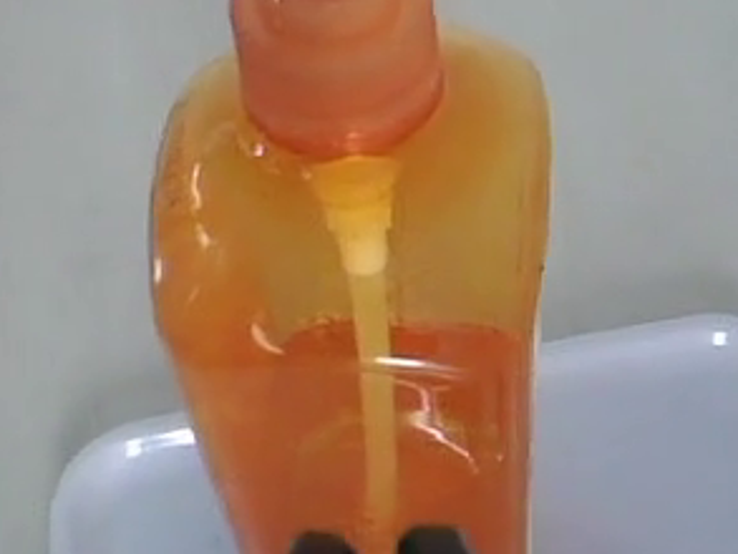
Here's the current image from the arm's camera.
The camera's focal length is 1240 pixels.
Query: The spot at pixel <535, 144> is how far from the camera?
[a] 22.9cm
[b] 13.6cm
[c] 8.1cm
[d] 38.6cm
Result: a
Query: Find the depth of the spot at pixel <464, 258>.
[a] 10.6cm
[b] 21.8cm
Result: b
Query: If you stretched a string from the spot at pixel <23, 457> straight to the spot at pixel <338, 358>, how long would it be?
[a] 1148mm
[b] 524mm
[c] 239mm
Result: c
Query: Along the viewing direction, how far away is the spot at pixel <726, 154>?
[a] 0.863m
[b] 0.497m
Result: b
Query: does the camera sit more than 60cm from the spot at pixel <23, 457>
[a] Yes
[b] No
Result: b
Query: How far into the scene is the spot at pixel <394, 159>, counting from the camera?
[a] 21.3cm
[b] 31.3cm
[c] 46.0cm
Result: a
